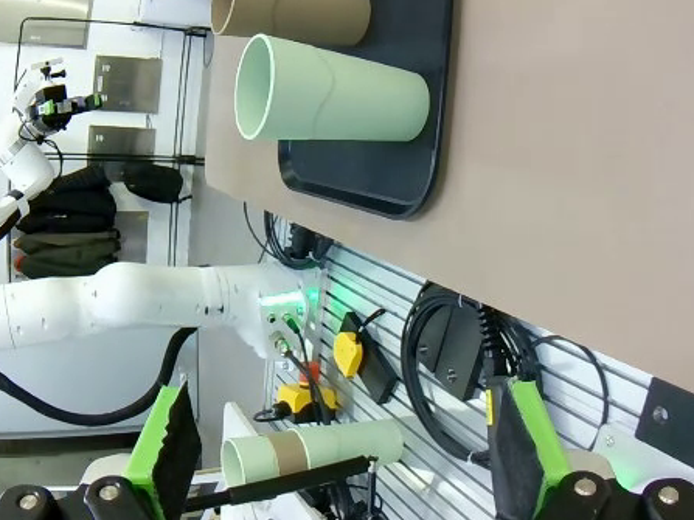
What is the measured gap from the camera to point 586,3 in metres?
0.34

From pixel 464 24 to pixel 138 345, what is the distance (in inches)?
165.10

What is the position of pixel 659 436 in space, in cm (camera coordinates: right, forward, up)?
(27.6, 42.5, -15.8)

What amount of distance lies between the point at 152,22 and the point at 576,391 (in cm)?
405.0

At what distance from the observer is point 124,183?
384.4 cm

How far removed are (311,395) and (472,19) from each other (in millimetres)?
685

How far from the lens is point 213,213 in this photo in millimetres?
3888

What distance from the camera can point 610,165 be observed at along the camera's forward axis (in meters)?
0.33

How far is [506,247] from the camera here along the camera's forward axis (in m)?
0.42

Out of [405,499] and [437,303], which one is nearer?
[437,303]

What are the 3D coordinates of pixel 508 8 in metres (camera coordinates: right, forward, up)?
(0.129, 0.400, 0.198)

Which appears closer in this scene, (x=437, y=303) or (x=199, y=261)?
(x=437, y=303)

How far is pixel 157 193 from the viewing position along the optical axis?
12.873 feet

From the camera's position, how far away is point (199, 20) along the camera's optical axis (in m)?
3.83

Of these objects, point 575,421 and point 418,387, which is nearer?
point 575,421

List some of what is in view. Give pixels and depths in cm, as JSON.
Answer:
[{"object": "tray", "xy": [399, 160], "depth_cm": 53.6}, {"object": "green cup", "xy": [331, 98], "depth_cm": 43.7}]

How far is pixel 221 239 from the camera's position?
3773 mm

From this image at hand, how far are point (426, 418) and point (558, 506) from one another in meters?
0.66
